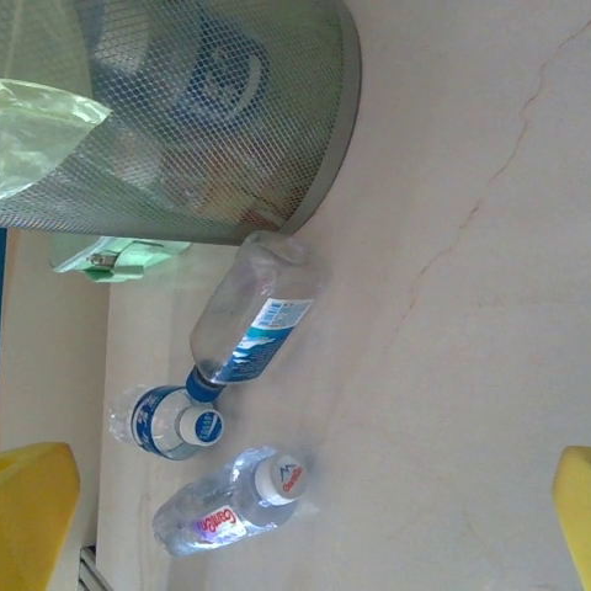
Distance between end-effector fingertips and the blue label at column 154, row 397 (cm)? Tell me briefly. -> My estimate: 35.9 centimetres.
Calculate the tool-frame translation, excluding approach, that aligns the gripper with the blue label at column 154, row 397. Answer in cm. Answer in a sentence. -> Shift 13.9 centimetres left and 19.7 centimetres down.
